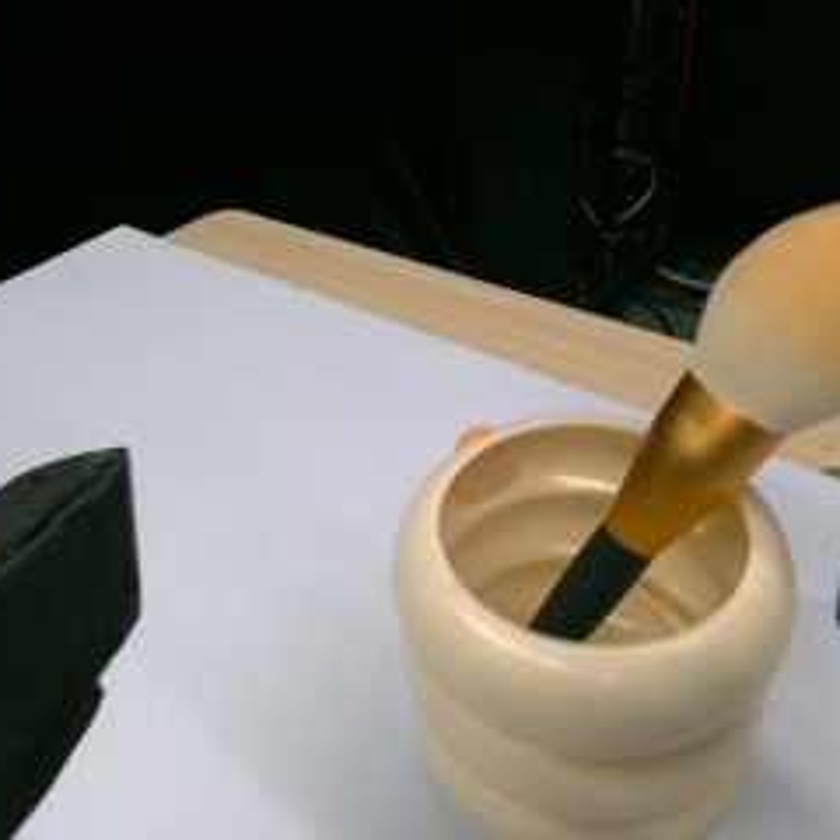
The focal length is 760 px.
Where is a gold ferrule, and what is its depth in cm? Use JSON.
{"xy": [705, 446], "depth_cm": 18.4}
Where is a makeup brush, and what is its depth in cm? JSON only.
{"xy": [827, 295], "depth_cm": 16.2}
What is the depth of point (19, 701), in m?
0.066
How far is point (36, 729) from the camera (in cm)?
6.9
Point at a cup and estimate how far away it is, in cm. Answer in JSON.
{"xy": [586, 736], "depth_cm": 16.8}
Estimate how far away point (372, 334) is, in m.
0.454
